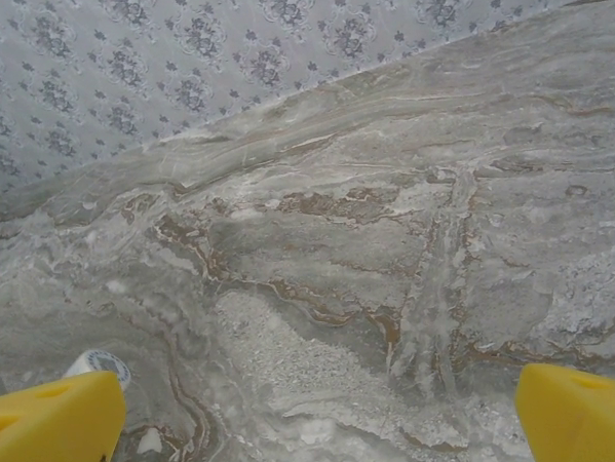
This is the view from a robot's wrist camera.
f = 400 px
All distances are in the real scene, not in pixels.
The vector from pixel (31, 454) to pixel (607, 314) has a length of 29.1 cm.
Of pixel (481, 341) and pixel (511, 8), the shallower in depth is pixel (481, 341).
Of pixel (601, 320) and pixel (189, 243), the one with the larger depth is pixel (189, 243).
